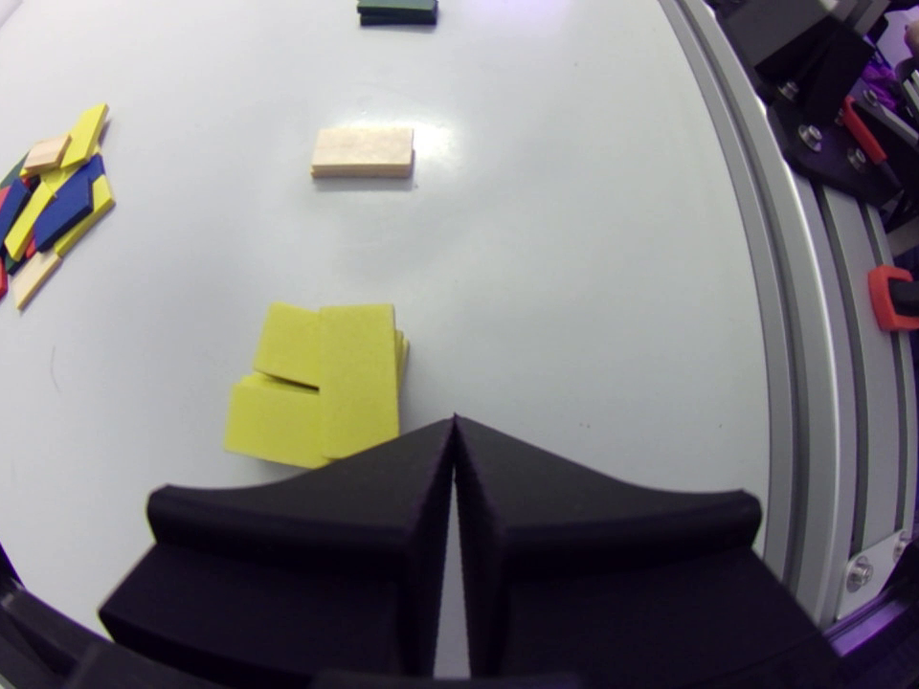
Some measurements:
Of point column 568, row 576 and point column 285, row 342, point column 568, row 576 is higher.
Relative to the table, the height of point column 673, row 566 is 9.1 centimeters.
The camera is 14.3 centimeters above the table.
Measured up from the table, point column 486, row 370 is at 0.0 centimeters.
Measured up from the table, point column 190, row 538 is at 9.2 centimeters.
